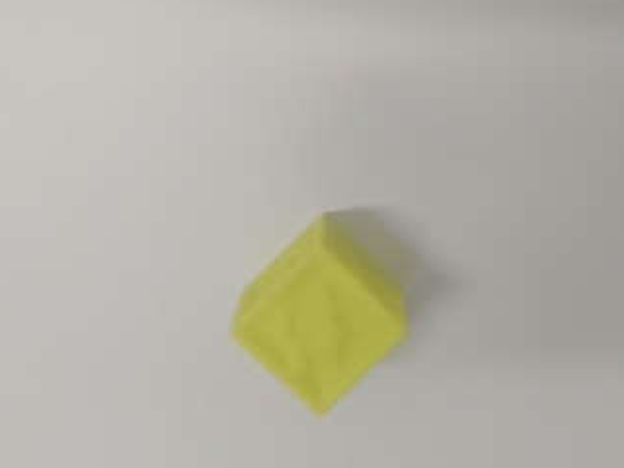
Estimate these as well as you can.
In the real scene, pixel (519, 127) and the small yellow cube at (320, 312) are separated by 12cm, point to point.
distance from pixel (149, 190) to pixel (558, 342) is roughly 20cm
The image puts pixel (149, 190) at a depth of 44cm.
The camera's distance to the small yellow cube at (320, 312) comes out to 40cm.
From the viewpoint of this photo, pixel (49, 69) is 43cm away.
